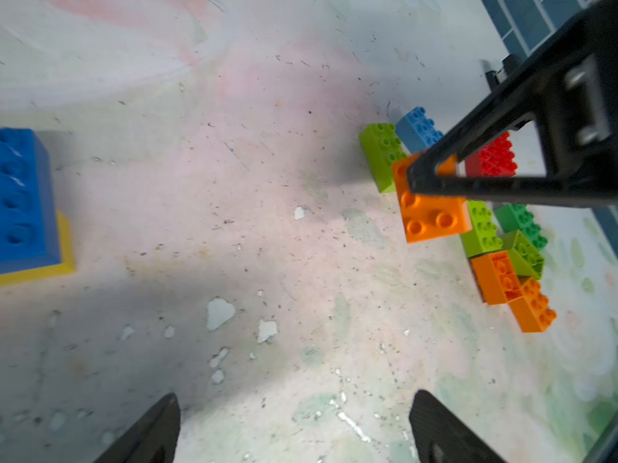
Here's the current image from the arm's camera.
Q1. Distance of the orange lego brick near [498, 282] from the gripper fingertips in centimeters? No need to be exact. Answer in JSON.
A1. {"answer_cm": 26}

